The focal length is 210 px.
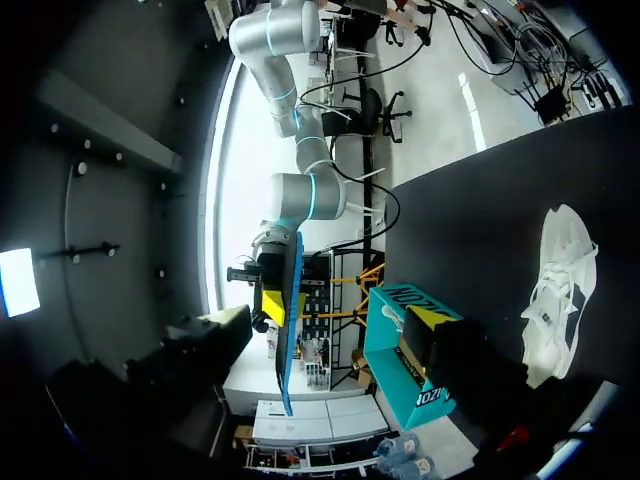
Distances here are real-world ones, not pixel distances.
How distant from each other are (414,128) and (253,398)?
4449 mm

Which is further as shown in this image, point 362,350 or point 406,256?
point 362,350

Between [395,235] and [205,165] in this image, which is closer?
[395,235]

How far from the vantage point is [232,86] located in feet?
8.48

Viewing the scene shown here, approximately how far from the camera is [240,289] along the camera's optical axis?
310.9 cm

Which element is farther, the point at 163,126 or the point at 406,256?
the point at 163,126

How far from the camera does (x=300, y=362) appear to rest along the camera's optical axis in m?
3.14

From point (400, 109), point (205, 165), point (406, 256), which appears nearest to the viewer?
point (406, 256)

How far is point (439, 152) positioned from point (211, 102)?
364.2cm

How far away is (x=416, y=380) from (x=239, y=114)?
154.16 inches

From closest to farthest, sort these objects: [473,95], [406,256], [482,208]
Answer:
[482,208], [406,256], [473,95]

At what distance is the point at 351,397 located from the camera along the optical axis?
2638 millimetres

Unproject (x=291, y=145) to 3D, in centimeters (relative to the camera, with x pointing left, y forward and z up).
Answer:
(51.3, 302.9, 138.7)

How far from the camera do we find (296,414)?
7.217 feet

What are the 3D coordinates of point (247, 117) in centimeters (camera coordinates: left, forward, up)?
(129.0, 296.0, 196.7)

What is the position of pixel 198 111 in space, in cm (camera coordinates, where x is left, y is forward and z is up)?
(223.3, 275.6, 218.8)

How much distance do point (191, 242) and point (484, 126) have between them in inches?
150.81

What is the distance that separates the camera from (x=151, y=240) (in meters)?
2.38

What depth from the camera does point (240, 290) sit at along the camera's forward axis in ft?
10.21

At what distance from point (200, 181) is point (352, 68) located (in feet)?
11.30

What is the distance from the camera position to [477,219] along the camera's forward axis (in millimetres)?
395

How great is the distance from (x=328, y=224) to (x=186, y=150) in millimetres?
2725

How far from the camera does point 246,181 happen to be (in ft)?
9.95
